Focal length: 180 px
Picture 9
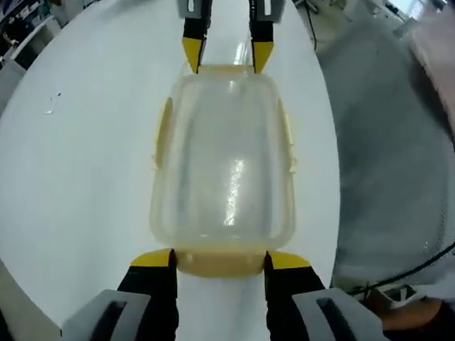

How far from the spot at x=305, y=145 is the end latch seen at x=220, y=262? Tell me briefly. About 19.7cm, straight-line.
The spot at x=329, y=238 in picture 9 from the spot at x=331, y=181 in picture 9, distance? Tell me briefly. Close to 7.8cm.
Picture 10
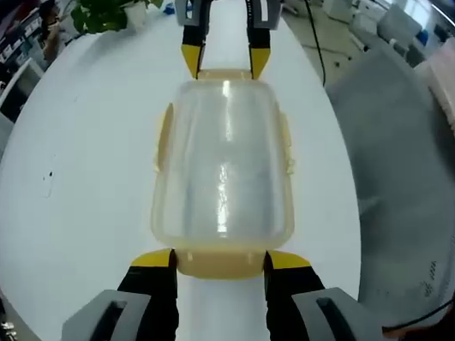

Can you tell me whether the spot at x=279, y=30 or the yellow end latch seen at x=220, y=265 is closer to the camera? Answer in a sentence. The closer one is the yellow end latch seen at x=220, y=265.
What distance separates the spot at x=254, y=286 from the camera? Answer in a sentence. I'd estimate 19.2cm.
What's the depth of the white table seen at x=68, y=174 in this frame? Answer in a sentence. It's 25.5cm away.
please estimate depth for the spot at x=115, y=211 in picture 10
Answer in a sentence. Its depth is about 22.9cm.
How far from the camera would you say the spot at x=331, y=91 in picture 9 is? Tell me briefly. Estimated at 35.4cm.
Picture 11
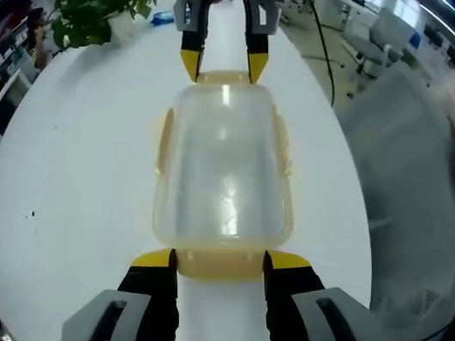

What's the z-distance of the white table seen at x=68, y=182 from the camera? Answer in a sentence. It's roughly 22.1cm from the lens.
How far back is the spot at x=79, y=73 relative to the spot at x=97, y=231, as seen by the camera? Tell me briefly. About 17.4cm.
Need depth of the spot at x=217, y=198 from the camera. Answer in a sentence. It's about 19.6cm away.
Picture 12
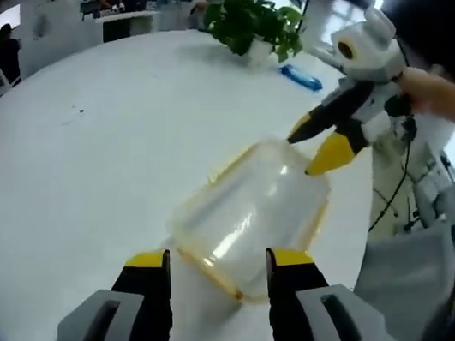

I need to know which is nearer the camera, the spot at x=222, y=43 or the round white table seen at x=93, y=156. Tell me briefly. Closer: the round white table seen at x=93, y=156
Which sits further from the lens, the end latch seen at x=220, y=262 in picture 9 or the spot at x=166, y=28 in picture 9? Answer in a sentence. I'd go with the spot at x=166, y=28 in picture 9.
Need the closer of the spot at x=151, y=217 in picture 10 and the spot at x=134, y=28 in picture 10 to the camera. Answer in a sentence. The spot at x=151, y=217 in picture 10 is closer to the camera.
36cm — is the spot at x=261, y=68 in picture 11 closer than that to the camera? Yes.
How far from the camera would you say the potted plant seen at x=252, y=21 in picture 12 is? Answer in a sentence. I'd say 41.3cm.
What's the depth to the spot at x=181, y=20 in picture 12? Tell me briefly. Estimated at 233.7cm.
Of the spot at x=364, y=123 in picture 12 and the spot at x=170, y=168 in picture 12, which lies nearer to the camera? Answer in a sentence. Pretty sure it's the spot at x=364, y=123 in picture 12.
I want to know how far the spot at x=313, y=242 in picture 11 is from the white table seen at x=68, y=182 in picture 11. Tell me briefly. Around 38.4cm, point to point.
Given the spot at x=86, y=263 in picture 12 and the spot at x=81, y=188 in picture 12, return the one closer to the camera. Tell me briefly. Closer: the spot at x=86, y=263 in picture 12
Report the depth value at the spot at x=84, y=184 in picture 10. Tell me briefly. 24.6cm from the camera.
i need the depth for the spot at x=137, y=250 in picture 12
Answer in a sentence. The depth is 17.1cm.
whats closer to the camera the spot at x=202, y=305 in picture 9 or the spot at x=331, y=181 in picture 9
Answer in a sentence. The spot at x=202, y=305 in picture 9 is closer.
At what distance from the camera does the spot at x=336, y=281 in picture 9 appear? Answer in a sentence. It's roughly 19.8cm from the lens.
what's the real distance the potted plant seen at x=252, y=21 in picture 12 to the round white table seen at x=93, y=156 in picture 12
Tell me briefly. ~55.1cm
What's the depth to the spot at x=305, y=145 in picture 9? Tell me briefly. Close to 23.9cm.
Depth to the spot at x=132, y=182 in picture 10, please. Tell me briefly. About 24.6cm.
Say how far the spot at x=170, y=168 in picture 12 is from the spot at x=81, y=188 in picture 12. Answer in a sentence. That's roughly 13.6cm.
